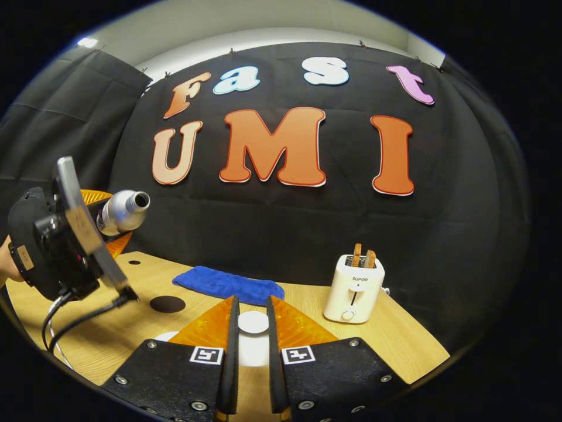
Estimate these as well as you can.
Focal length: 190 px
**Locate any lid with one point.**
column 253, row 322

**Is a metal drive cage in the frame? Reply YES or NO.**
NO

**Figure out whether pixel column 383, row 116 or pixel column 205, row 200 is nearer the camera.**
pixel column 383, row 116

